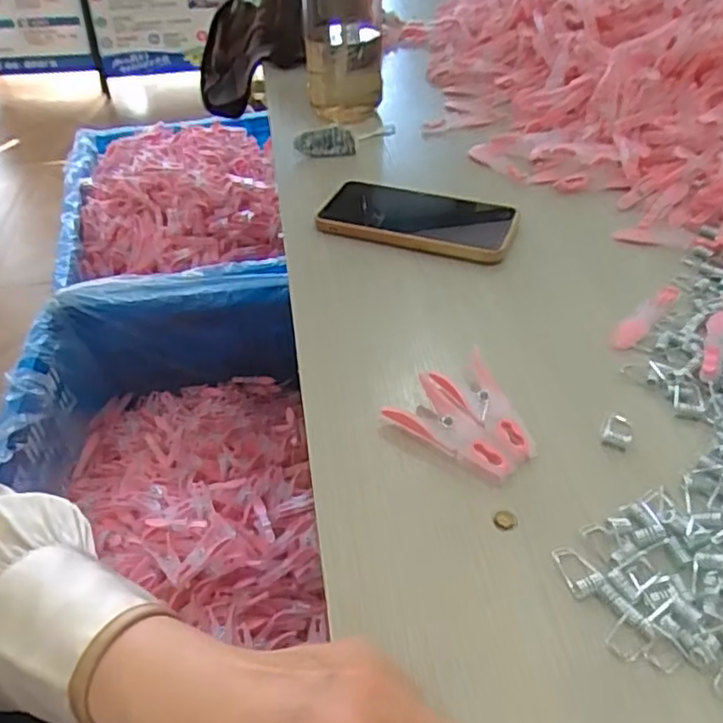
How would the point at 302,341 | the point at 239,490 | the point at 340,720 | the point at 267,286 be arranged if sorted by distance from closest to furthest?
the point at 340,720 → the point at 302,341 → the point at 239,490 → the point at 267,286

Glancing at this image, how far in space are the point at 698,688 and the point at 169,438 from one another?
2.782 feet

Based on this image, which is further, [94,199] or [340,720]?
[94,199]

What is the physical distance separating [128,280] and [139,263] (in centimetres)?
14.4

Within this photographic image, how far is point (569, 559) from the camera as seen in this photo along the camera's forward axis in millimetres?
309

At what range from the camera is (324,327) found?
24.28 inches

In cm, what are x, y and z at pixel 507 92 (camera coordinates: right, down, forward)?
(15.9, -29.4, 70.2)

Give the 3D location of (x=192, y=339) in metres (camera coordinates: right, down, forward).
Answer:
(-0.281, -0.036, 1.065)

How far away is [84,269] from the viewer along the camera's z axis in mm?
1159

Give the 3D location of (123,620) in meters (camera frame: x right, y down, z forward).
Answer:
(-0.096, 0.105, 0.259)

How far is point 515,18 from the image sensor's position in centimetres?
77.3

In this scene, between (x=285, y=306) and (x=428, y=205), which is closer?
(x=428, y=205)

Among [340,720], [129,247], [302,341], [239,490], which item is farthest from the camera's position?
[129,247]

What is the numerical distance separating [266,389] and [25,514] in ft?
2.612

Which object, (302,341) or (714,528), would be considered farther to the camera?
(302,341)

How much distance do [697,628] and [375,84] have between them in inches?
22.83

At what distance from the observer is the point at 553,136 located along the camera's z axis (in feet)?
2.025

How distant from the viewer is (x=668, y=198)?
0.534m

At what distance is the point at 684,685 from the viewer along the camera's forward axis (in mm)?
267

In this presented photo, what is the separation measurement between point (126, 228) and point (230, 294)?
291 millimetres

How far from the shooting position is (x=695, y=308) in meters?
0.439

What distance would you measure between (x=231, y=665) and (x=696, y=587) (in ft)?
0.681

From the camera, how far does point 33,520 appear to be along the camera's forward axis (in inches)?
12.79
